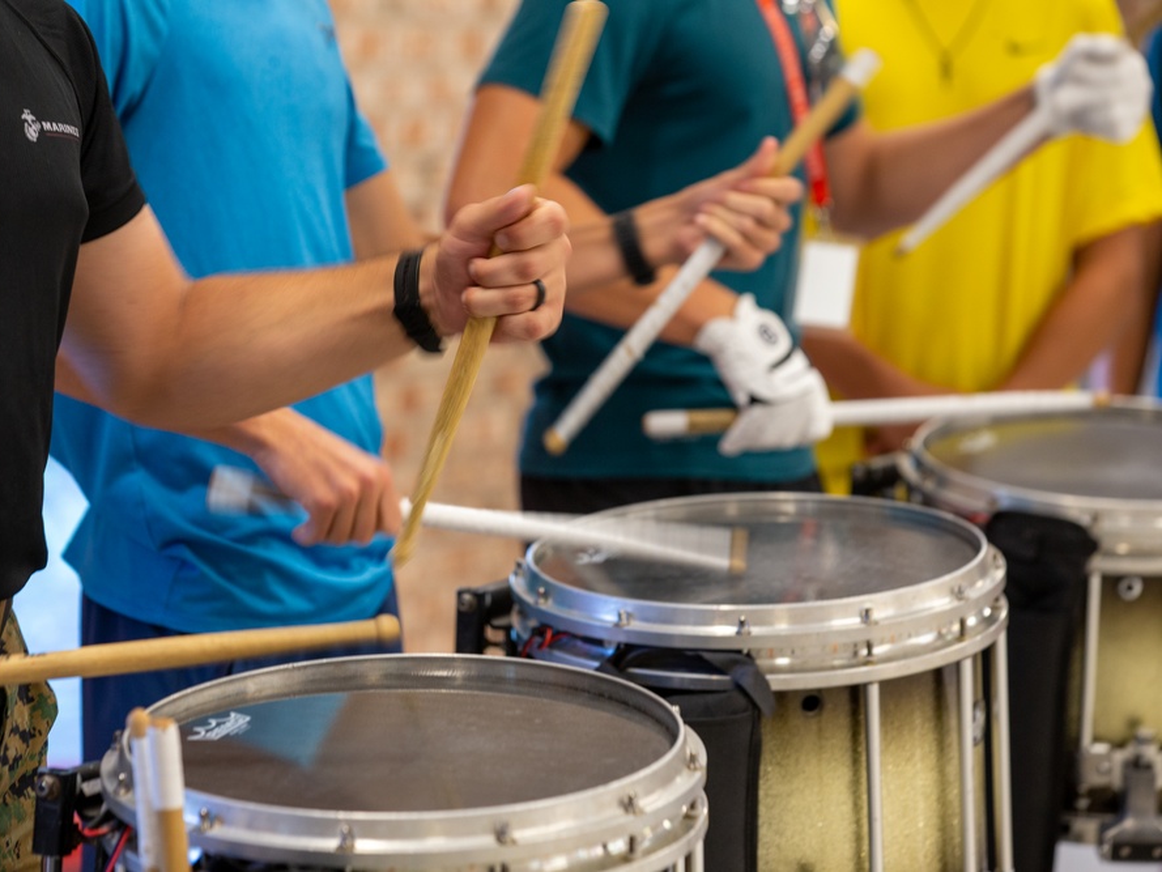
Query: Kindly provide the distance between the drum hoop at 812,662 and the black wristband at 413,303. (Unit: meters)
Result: I get 0.37 m.
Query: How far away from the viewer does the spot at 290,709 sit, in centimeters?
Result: The camera is 160 cm from the spot at 290,709.
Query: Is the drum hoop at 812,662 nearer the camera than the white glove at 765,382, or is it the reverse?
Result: That would be the drum hoop.
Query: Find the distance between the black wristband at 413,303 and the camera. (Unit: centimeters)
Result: Depth: 175 cm.
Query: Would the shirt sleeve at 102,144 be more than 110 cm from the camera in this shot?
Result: Yes
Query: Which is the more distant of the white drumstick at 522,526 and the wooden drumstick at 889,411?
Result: The wooden drumstick is farther.
